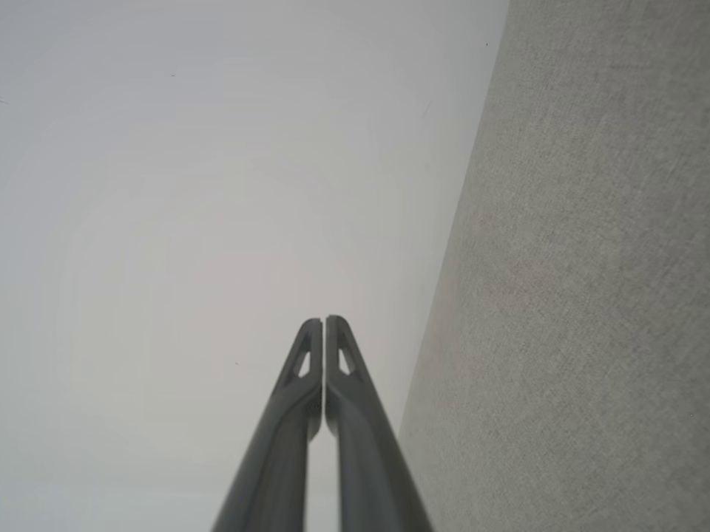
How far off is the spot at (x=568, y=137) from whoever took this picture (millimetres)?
218 mm
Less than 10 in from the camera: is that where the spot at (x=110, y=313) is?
No
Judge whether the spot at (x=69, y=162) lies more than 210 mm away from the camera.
Yes
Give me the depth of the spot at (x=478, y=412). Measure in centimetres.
30.9 cm
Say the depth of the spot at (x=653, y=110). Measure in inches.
6.4 in
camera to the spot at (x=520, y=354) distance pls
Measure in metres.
0.254 m
